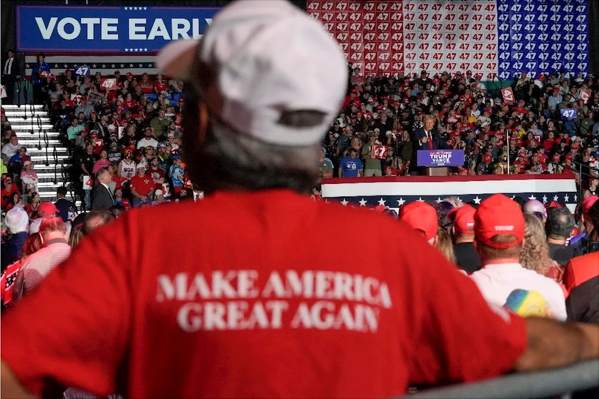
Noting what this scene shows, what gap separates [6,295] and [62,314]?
4.17 metres

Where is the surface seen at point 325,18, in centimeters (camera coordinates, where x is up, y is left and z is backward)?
(503, -71, -2347)

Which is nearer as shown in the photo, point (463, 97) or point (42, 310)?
point (42, 310)

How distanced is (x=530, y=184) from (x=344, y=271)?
12.2m

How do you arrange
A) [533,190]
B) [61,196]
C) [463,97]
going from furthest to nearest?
[463,97]
[61,196]
[533,190]

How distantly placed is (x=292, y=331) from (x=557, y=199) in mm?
12538

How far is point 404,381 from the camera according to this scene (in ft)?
4.00

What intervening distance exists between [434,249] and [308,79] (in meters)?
0.31

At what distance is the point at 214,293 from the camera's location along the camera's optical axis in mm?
1127

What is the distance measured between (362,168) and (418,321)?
1483cm

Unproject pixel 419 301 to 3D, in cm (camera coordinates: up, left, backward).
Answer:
(-15, -17, -120)

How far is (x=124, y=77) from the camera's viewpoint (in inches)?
832

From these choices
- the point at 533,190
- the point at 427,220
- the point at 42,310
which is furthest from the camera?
the point at 533,190

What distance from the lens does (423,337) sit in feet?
4.04

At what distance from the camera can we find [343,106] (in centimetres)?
2080

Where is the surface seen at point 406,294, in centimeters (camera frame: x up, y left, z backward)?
(-14, -15, -121)

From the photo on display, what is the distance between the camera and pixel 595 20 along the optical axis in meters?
25.5

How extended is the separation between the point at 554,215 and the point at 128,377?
165 inches

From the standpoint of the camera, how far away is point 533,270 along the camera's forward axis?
138 inches

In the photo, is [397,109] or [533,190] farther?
[397,109]

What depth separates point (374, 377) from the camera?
1173 mm

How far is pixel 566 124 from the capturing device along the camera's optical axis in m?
21.8

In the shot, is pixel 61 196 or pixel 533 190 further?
pixel 61 196
